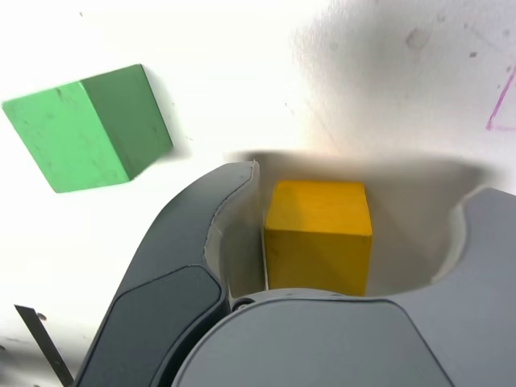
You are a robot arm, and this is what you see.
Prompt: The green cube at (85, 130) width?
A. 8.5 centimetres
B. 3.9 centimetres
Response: B

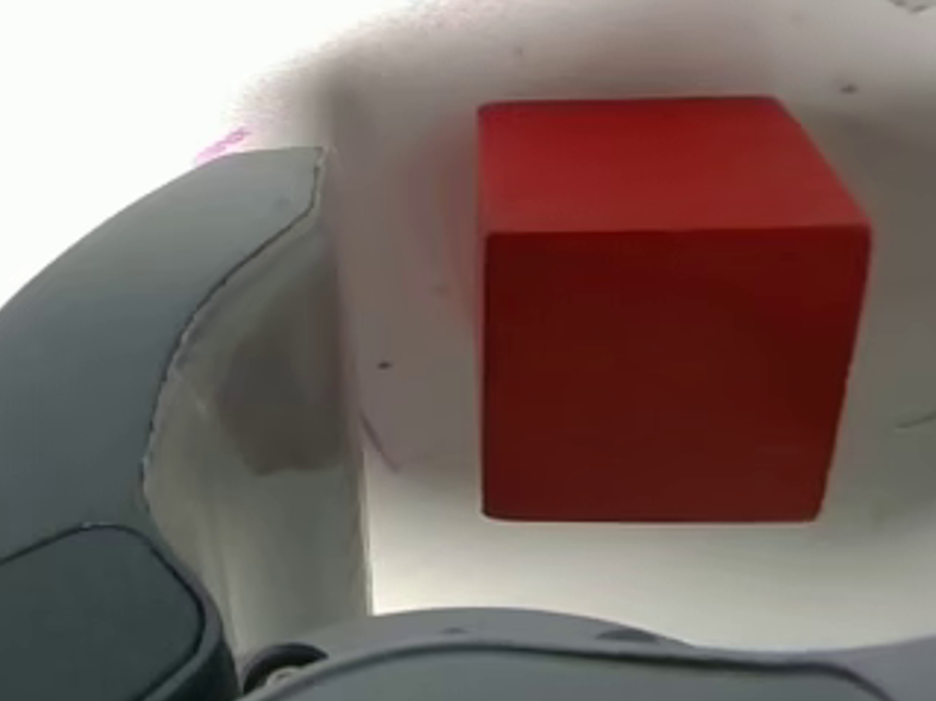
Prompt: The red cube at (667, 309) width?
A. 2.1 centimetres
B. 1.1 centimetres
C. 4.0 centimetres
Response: C

